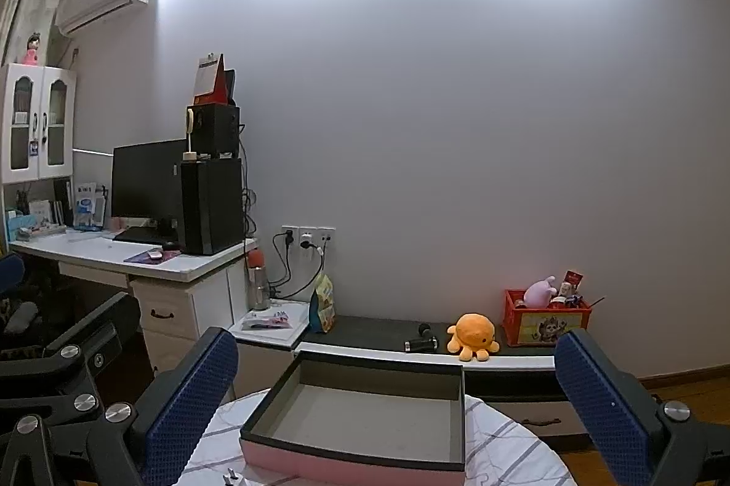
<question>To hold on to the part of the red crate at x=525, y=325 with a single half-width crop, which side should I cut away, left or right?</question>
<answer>left</answer>
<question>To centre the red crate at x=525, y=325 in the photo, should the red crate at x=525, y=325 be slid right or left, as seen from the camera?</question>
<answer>left</answer>
